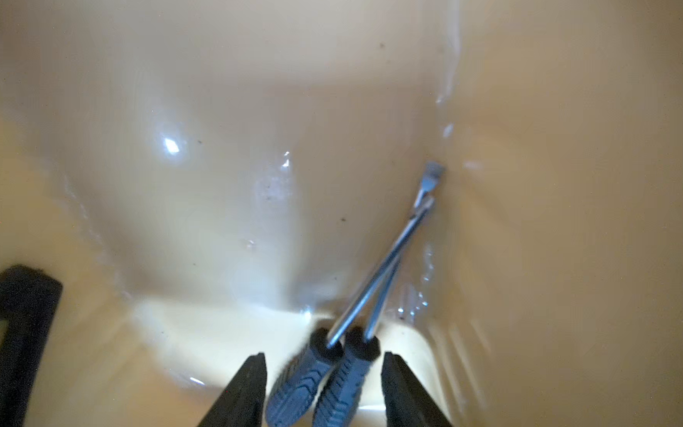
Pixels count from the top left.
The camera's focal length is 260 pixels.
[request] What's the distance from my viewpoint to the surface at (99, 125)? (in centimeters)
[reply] 8.3 centimeters
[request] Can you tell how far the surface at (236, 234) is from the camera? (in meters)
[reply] 0.101 meters
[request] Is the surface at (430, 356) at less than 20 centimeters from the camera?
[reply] Yes
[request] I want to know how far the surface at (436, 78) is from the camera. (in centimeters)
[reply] 7.4 centimeters
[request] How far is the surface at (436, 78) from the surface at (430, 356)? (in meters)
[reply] 0.104 meters
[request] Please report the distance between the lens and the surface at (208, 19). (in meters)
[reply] 0.072 meters
